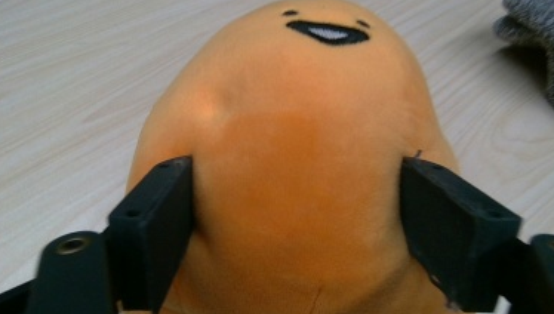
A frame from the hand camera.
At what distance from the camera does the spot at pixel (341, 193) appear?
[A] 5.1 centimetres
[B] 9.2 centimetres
[B] 9.2 centimetres
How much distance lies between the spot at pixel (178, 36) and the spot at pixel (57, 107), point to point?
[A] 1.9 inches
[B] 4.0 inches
[B] 4.0 inches
